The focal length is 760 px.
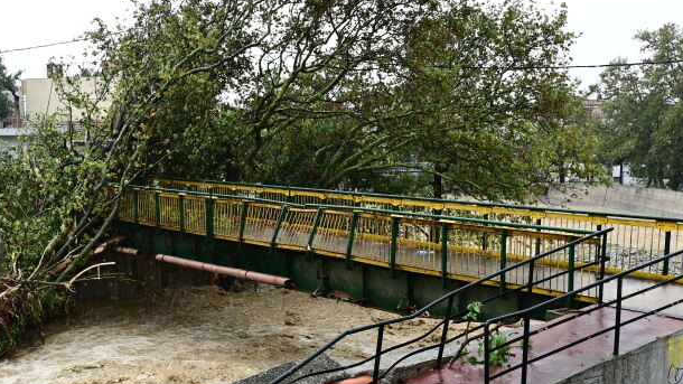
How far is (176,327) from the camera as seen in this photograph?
18.2 metres

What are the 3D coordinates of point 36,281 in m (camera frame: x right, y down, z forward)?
(-6.86, 2.00, 16.16)

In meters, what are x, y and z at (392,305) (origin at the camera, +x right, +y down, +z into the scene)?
(0.72, 1.66, 11.24)

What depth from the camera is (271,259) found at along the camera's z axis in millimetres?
13160

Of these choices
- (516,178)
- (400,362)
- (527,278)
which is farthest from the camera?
(516,178)

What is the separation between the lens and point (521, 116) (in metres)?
21.8

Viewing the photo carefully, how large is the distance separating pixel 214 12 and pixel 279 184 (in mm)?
5329

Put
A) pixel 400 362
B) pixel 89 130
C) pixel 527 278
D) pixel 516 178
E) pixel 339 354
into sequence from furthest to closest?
pixel 516 178 → pixel 89 130 → pixel 339 354 → pixel 527 278 → pixel 400 362

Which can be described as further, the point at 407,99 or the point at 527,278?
the point at 407,99

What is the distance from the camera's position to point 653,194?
148 ft

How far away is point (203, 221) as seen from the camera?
1482 cm

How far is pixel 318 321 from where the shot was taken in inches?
766

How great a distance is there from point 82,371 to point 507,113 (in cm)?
1352

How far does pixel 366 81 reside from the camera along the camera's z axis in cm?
2215

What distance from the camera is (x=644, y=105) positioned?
49624 mm

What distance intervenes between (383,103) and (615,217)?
12.5 metres

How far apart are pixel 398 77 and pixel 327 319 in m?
6.97

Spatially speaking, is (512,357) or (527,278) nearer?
(512,357)

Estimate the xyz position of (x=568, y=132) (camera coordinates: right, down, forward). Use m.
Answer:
(5.73, -1.49, 20.92)

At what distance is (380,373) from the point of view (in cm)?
726

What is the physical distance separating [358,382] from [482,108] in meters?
15.5

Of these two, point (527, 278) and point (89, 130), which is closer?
point (527, 278)

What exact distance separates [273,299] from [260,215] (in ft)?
27.9
